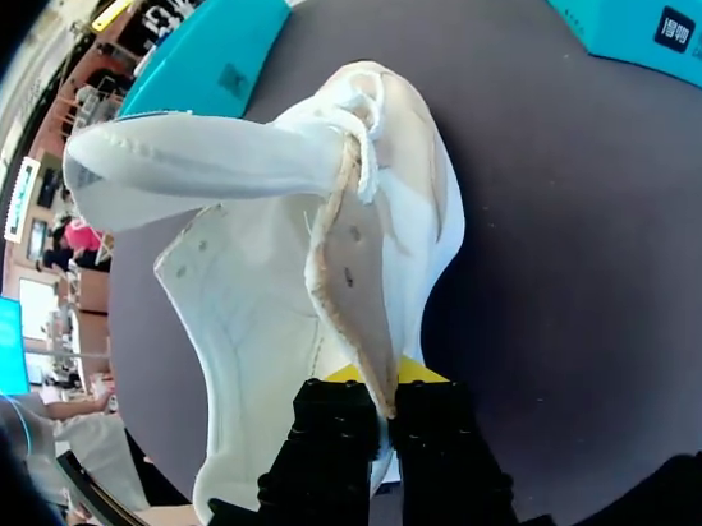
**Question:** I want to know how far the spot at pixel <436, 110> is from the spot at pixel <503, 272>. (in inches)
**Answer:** 5.4 in.

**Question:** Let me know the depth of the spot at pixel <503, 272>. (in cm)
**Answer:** 14.8 cm.

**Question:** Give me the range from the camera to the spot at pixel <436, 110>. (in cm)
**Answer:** 18.3 cm.

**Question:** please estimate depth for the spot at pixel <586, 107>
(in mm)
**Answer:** 125 mm.

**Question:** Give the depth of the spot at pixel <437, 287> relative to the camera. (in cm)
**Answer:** 16.6 cm.

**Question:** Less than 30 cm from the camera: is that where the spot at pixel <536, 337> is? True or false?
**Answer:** True.

